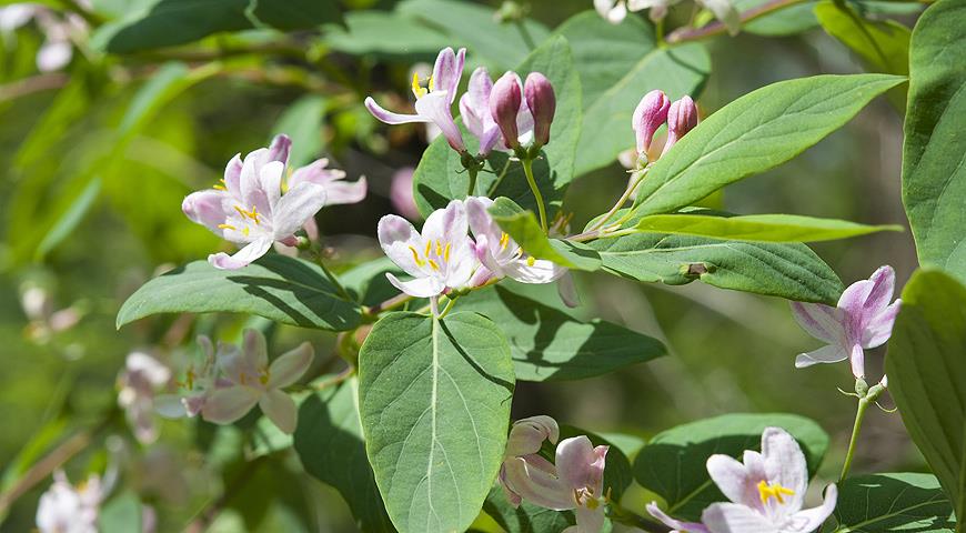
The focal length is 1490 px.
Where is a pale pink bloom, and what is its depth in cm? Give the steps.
Position in the image: (255, 204)
Edges: (212, 231), (317, 169)
Apparent size = √((317 − 212)² + (231 − 169)²) = 122 px
True size ≈ 2.2 cm
Depth = focal length × true size / apparent size = 1490 × 2.2 / 122 = 26.9 cm
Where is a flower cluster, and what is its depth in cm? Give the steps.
Position in the image: (479, 106)
Edges: (365, 99), (552, 114)
Apparent size = √((552 − 365)² + (114 − 99)²) = 188 px
True size ≈ 3.3 cm
Depth = focal length × true size / apparent size = 1490 × 3.3 / 188 = 26.2 cm
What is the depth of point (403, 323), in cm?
25.3
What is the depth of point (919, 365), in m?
0.23
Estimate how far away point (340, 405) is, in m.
0.29
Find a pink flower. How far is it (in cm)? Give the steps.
Position in the image: (851, 322)
Edges: (795, 365), (895, 283)
Apparent size = √((895 − 795)² + (365 − 283)²) = 129 px
True size ≈ 2.2 cm
Depth = focal length × true size / apparent size = 1490 × 2.2 / 129 = 25.4 cm
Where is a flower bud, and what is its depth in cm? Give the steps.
Position in the image: (506, 107)
Edges: (505, 73), (509, 147)
Apparent size = √((509 − 505)² + (147 − 73)²) = 74 px
True size ≈ 1.2 cm
Depth = focal length × true size / apparent size = 1490 × 1.2 / 74 = 24.2 cm
